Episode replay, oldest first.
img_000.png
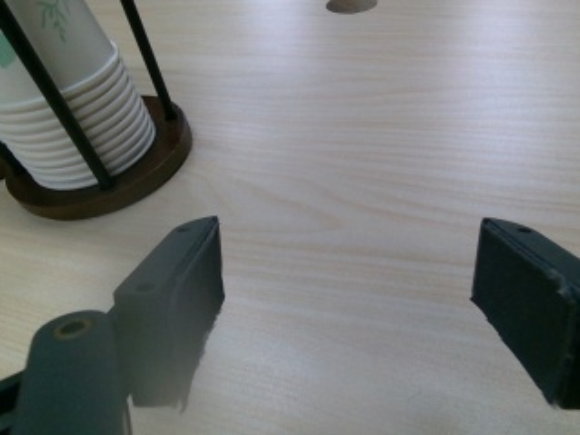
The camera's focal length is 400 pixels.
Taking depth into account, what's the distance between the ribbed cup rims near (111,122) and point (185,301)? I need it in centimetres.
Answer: 16.1 cm
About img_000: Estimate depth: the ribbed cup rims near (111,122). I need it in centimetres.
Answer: 20.5 cm
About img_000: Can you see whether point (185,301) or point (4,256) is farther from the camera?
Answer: Point (4,256)
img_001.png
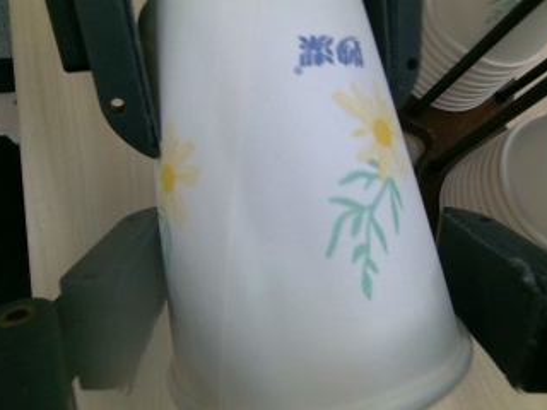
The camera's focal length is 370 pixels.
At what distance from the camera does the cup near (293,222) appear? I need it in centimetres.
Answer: 6.3 cm
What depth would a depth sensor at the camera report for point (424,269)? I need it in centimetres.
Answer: 6.1 cm
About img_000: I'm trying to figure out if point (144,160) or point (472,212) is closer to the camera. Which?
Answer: Point (472,212)
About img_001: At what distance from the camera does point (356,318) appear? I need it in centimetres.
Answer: 5.3 cm
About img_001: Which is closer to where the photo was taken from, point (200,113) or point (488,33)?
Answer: Point (200,113)
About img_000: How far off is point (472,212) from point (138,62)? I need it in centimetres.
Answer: 29.9 cm
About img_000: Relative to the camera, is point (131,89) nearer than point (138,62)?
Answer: Yes
